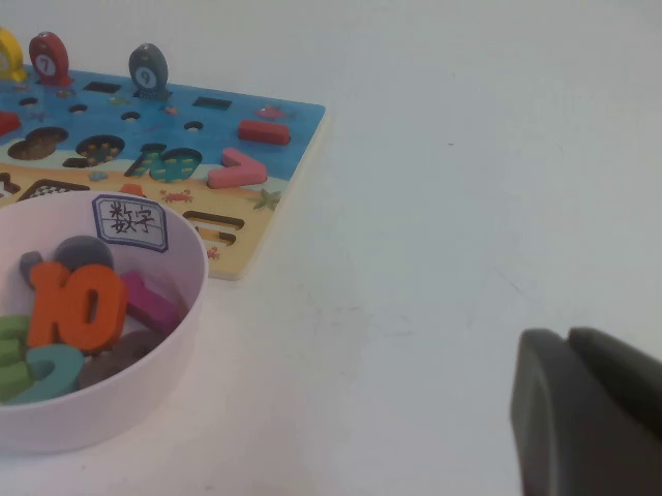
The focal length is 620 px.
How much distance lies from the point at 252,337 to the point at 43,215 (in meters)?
0.107

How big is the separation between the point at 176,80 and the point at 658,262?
356 millimetres

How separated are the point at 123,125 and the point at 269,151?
0.341 ft

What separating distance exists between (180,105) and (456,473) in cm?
32.0

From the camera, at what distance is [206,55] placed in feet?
1.707

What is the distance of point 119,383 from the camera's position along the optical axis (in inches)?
8.54

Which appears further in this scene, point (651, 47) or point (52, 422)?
point (651, 47)

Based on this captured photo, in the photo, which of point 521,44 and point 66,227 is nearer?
point 66,227

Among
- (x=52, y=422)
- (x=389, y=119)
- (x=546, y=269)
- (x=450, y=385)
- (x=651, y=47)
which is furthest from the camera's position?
(x=651, y=47)

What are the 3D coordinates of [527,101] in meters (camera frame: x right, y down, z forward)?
(0.150, -0.113, 0.461)

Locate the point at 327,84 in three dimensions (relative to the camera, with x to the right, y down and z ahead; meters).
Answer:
(0.004, -0.132, 0.482)

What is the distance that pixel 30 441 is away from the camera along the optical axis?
222 mm

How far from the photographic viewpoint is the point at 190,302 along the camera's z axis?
27.6 centimetres

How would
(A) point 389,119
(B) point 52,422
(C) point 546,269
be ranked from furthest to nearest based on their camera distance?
(A) point 389,119
(C) point 546,269
(B) point 52,422

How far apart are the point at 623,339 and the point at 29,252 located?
0.882ft

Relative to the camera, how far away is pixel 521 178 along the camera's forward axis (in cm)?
38.5

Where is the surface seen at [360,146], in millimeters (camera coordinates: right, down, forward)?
(25, -72, 414)

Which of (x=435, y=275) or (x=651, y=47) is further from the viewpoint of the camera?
(x=651, y=47)

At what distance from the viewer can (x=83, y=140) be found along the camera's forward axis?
40.8 cm

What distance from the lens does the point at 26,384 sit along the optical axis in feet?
0.808

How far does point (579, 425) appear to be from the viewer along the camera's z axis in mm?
75

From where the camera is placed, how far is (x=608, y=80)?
489 millimetres

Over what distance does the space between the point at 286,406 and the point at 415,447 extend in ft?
0.179
